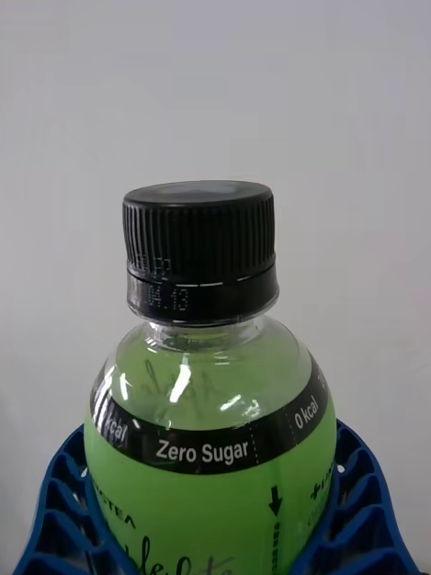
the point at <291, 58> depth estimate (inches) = 13.8
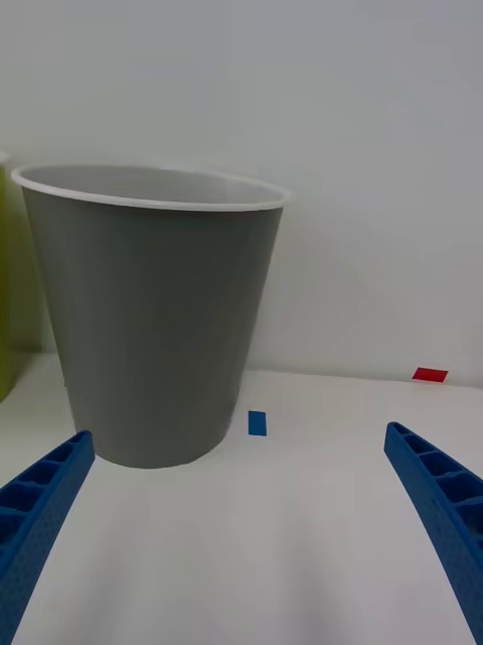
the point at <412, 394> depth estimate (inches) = 19.5
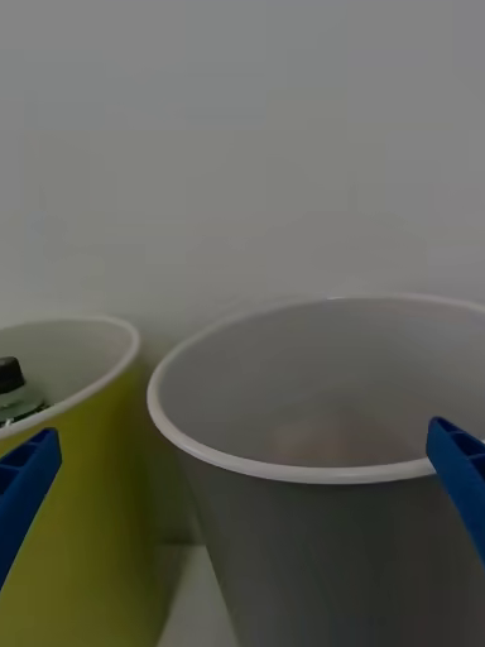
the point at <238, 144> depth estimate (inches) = 12.7
